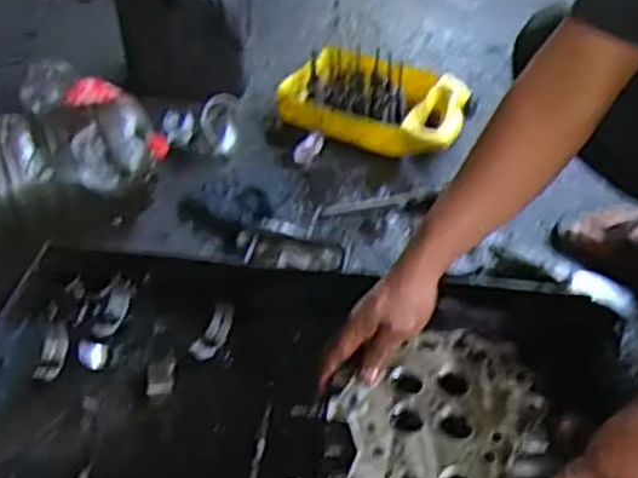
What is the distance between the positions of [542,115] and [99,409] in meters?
0.542

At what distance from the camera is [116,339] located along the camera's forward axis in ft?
2.925

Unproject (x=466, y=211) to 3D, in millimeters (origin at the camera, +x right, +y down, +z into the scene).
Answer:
(138, -26, 697)

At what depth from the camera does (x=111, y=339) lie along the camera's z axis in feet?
2.920

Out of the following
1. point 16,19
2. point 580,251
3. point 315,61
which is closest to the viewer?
point 580,251

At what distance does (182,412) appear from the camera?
81.1 centimetres

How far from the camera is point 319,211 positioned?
3.569 ft

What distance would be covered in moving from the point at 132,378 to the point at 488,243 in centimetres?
49.4

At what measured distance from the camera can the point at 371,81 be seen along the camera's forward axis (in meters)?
1.220

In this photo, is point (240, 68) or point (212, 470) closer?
point (212, 470)

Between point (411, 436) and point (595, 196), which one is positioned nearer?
point (411, 436)

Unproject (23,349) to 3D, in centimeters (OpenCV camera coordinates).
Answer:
(-35.1, 13.1, 90.5)

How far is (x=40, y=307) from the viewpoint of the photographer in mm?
938

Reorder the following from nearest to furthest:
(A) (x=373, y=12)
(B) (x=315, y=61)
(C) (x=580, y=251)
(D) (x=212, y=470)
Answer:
(D) (x=212, y=470)
(C) (x=580, y=251)
(B) (x=315, y=61)
(A) (x=373, y=12)

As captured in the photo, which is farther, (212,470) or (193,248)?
(193,248)

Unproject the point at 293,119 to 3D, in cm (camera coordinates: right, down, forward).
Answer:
(-4.1, -19.3, 120.6)

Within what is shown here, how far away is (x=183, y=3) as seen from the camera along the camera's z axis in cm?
119.4

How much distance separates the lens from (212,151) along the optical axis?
1170 mm

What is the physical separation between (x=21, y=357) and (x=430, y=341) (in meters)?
0.492

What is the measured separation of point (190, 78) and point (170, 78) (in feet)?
0.135

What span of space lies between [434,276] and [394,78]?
0.599m

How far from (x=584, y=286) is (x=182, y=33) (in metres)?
0.730

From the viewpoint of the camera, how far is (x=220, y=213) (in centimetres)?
106.9
